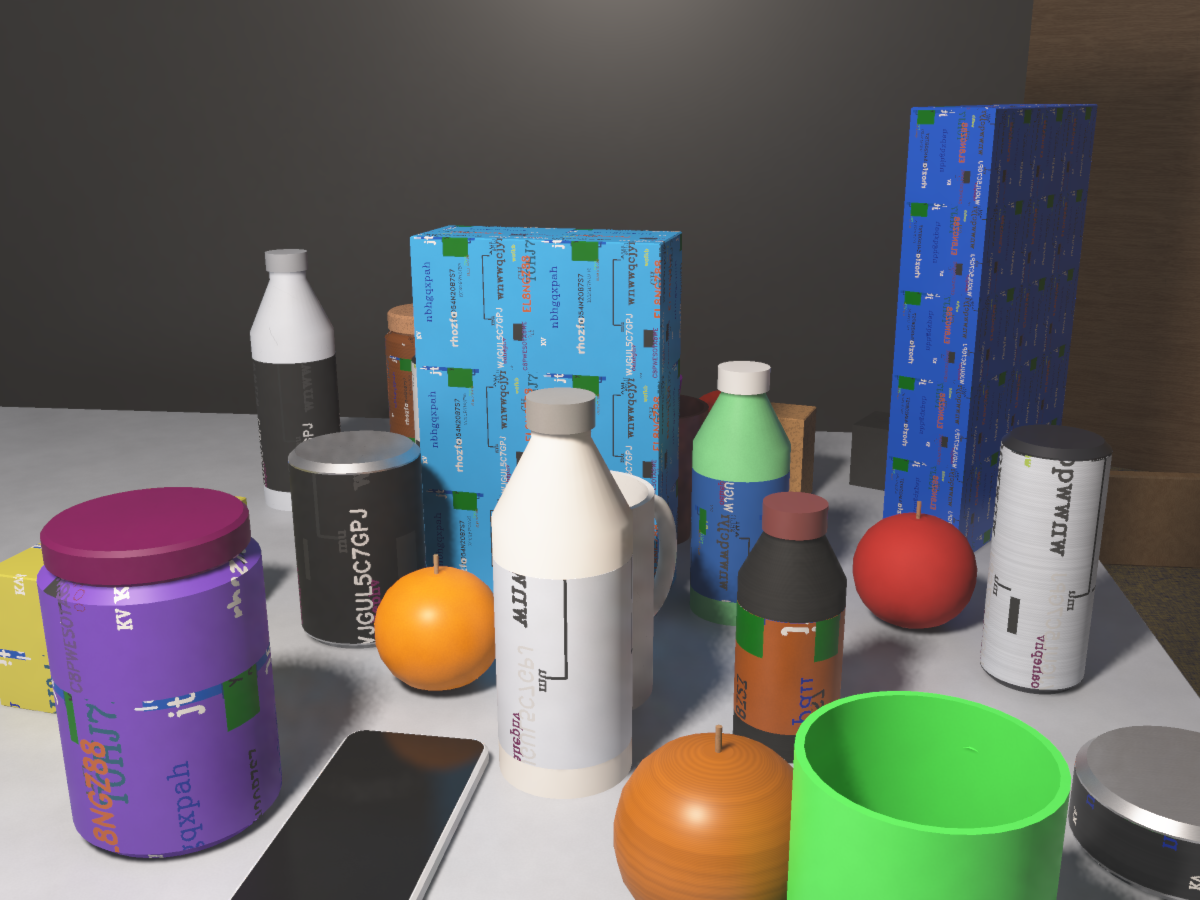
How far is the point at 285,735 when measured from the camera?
58.6 cm

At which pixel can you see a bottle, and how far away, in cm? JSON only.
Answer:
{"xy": [563, 608], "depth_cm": 50.6}

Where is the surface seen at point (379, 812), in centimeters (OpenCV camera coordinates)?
(-9.4, 15.5, 50.9)

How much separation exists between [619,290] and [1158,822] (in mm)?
372

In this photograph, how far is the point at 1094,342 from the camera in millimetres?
3159

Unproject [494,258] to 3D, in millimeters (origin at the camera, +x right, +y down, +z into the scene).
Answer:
(-60, -109, 679)

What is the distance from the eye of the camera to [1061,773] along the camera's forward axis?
365 mm

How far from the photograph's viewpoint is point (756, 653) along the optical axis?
55.2 cm

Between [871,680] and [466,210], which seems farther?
[466,210]

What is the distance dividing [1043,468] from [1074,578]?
0.200ft

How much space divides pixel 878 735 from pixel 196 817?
0.276m

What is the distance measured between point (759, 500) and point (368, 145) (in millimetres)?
706

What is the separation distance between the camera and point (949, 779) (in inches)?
16.42

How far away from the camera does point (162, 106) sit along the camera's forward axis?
1223mm

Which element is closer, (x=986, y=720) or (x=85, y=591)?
(x=986, y=720)

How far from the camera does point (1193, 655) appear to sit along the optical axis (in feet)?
7.040

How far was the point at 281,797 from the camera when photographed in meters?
0.535

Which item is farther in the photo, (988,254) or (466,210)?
(466,210)
